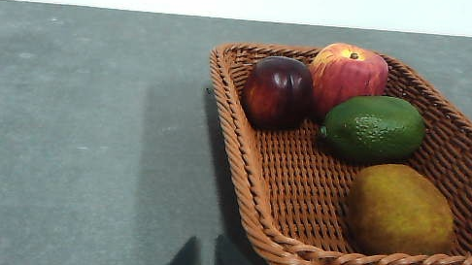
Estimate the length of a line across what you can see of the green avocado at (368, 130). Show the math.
Physical size ≈ 8.0 cm
Edges: (319, 130), (424, 130)
Apparent size = 424 − 319 = 105 px
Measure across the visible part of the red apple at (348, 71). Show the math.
Physical size ≈ 6.6 cm
Edges: (311, 85), (384, 59)
Apparent size = √((384 − 311)² + (85 − 59)²) = 77 px
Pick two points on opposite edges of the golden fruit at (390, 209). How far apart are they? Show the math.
Physical size ≈ 6.2 cm
Edges: (344, 209), (450, 209)
Apparent size = 450 − 344 = 106 px
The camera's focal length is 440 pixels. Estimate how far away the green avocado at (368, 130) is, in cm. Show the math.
Depth = focal length × physical size / apparent size = 440 × 8.0 / 105 = 33.5 cm
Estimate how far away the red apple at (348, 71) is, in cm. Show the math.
Depth = focal length × physical size / apparent size = 440 × 6.6 / 77 = 37.7 cm
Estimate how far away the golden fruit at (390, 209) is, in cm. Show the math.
Depth = focal length × physical size / apparent size = 440 × 6.2 / 106 = 25.7 cm
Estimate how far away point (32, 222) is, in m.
0.286
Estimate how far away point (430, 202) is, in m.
0.256
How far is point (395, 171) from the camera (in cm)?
27.9
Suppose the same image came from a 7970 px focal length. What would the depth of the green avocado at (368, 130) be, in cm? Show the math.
Depth = focal length × physical size / apparent size = 7970 × 8.0 / 105 = 607.2 cm
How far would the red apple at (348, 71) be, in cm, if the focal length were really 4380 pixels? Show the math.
Depth = focal length × physical size / apparent size = 4380 × 6.6 / 77 = 375.4 cm
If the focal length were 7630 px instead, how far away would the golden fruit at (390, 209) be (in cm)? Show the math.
Depth = focal length × physical size / apparent size = 7630 × 6.2 / 106 = 446.3 cm
